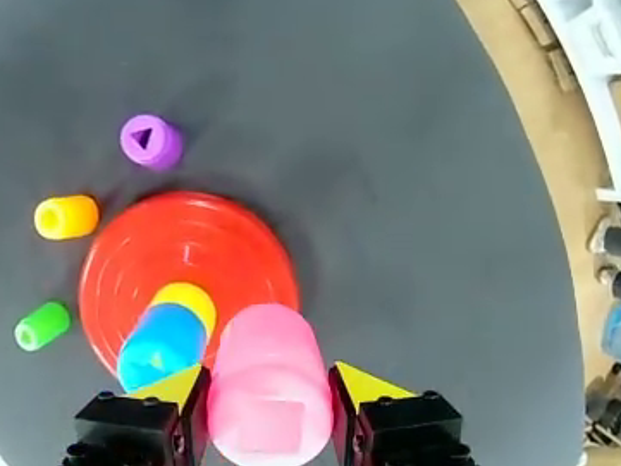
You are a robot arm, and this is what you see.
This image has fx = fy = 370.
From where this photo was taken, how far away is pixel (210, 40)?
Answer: 25.2 centimetres
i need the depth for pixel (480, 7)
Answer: 106.3 centimetres
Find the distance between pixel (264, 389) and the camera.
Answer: 8.3 centimetres
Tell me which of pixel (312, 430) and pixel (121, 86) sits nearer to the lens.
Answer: Pixel (312, 430)
